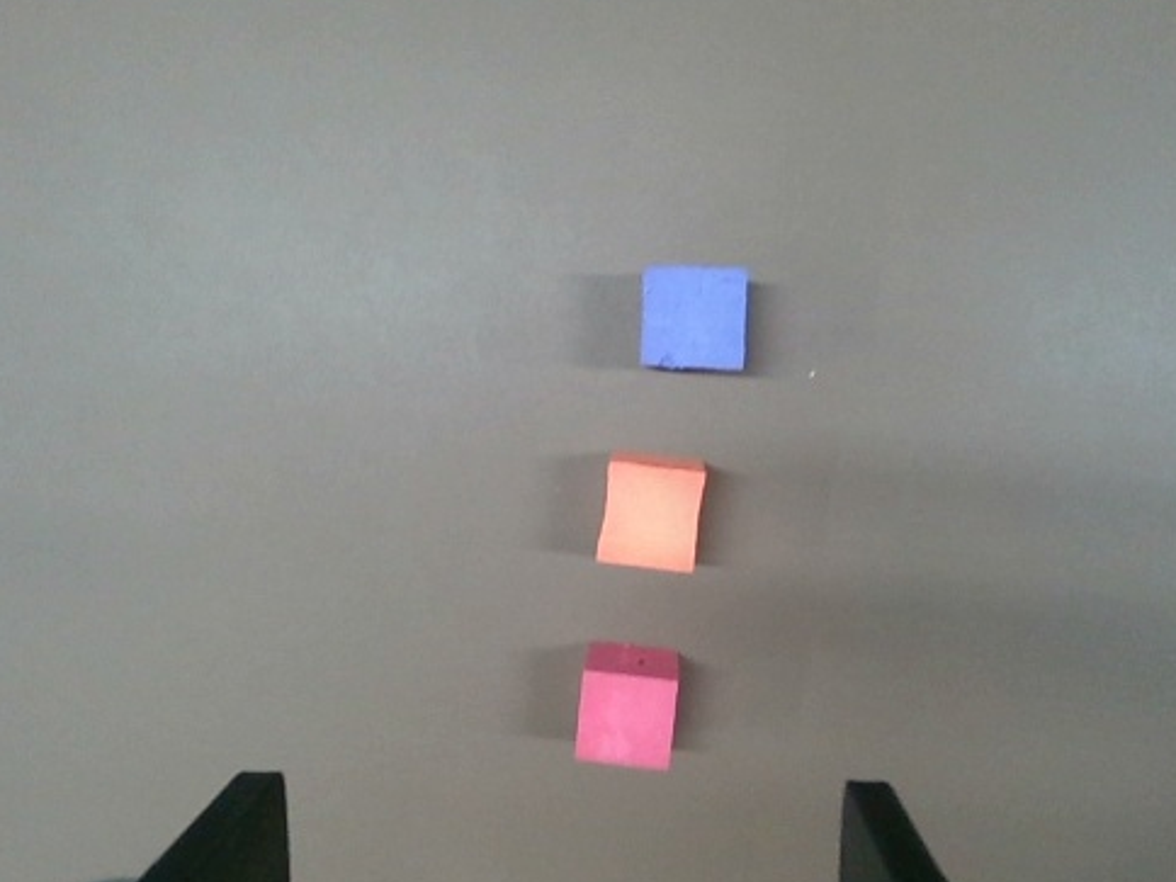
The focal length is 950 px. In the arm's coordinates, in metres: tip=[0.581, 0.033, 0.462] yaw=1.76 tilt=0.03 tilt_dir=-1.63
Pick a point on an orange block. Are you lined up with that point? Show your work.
Orange block: at (652, 492)
Where the gripper would land: (630, 527)
Error right in the image ≈ 0.014 m
Error up in the image ≈ 0.022 m
Image right, in the arm's axes = (cos(yaw), sin(yaw)) = (cos(1.76), sin(1.76)) = (-0.188, 0.982)
Image up, in the arm's axes = (-sin(yaw), cos(yaw)) = (-0.982, -0.188)
Move = error right × image right + error up × image up = 0.014 × (-0.188, 0.982) + 0.022 × (-0.982, -0.188) = (-0.024, 0.010) m
Target = tip + move = (0.581, 0.033) + (-0.024, 0.010) = (0.557, 0.043) m
Length of the move = √((-0.024)² + 0.010²) = 0.026 m
Lined up (within 0.02 m)? 0.026 ≥ 0.02, so no
